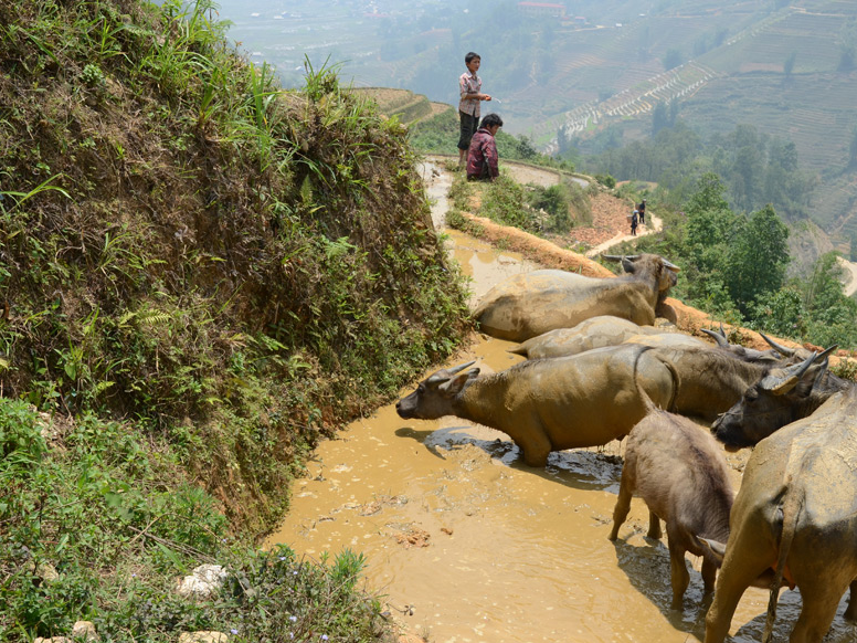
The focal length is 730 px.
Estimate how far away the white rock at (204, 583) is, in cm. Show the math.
Opposite edges: (184, 596), (221, 566)
Real size ≈ 25.9 cm
Apparent size = √((221 - 184)² + (596 - 566)²) = 48 px
Distance = focal length · real size / apparent size = 730 · 25.9 / 48 = 393.9 cm
